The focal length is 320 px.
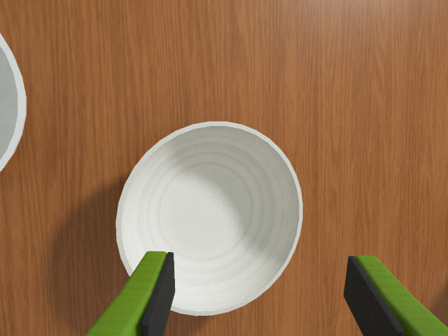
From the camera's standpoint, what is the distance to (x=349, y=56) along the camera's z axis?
0.27 meters

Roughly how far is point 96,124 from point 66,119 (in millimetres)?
18

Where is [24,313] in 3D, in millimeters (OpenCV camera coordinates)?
(-125, 92, 203)

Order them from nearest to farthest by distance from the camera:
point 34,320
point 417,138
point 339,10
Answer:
point 34,320 < point 339,10 < point 417,138

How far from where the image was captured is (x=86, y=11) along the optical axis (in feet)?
0.66

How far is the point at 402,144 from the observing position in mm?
304

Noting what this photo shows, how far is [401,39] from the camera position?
0.959ft

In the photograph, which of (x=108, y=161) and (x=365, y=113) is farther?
(x=365, y=113)

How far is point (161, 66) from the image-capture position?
220 millimetres

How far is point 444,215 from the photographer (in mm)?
332

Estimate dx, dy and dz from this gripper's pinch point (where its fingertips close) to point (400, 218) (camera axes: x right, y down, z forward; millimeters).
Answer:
(157, 11, 198)

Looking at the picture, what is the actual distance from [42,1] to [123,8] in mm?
46

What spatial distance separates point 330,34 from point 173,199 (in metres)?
0.18

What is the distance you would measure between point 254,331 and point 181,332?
0.06m

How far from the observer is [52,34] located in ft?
0.64

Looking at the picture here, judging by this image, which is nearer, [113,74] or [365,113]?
[113,74]

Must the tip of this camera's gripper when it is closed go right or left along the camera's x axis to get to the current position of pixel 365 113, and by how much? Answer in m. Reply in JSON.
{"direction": "right", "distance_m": 0.113}

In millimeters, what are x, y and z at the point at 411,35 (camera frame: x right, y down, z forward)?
(171, -121, 296)

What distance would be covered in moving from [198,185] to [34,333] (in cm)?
14.1

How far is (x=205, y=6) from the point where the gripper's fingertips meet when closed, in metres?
0.19

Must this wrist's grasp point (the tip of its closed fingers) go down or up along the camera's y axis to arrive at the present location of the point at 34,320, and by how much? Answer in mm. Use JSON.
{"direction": "down", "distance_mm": 60}

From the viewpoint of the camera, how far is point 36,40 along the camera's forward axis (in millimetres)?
193

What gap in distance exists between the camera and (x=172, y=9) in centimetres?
21.9

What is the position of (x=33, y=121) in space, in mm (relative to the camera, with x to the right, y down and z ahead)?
(-116, -28, 196)

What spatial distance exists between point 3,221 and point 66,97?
0.275 ft

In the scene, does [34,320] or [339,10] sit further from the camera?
[339,10]

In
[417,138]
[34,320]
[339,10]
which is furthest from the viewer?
[417,138]
